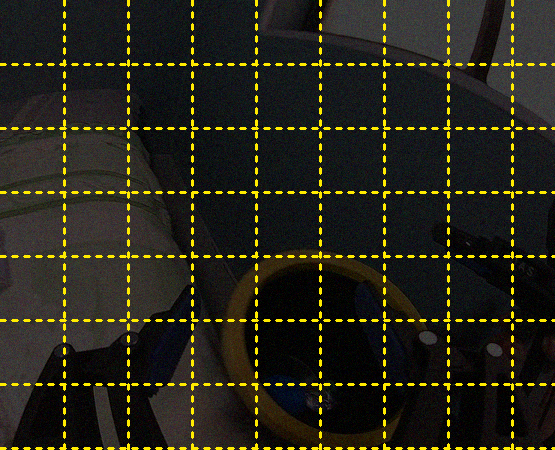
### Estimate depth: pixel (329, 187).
~53.4 centimeters

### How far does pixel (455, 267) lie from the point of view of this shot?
~32.8 centimeters

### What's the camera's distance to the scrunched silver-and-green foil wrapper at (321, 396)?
~35.5 centimeters

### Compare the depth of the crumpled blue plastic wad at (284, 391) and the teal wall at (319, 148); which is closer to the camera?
the crumpled blue plastic wad

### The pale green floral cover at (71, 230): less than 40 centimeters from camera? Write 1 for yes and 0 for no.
1

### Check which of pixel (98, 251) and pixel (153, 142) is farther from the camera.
pixel (153, 142)

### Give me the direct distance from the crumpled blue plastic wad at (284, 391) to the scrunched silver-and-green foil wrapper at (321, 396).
~6.4 centimeters

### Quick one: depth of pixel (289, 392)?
~35.5 centimeters

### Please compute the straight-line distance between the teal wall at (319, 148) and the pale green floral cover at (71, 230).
~49.8 centimeters

